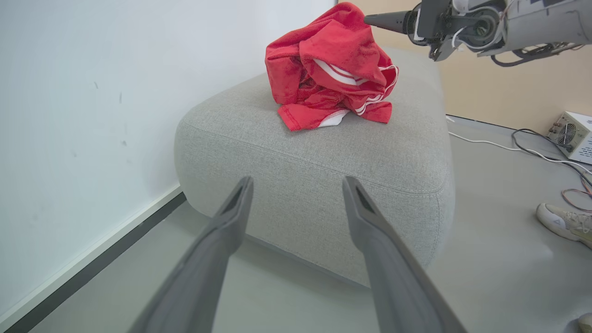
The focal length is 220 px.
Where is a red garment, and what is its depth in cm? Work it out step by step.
Location: (331, 70)
Edge pixels: (278, 112), (383, 51)
Size in pixels = sqrt((383 - 278)^2 + (112 - 51)^2) = 121 px
Actual size ≈ 19.8 cm
Distance = focal length * actual size / size in pixels = 220 * 19.8 / 121 = 36.0 cm
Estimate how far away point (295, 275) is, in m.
0.533
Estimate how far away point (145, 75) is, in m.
0.480
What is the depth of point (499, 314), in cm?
47.8
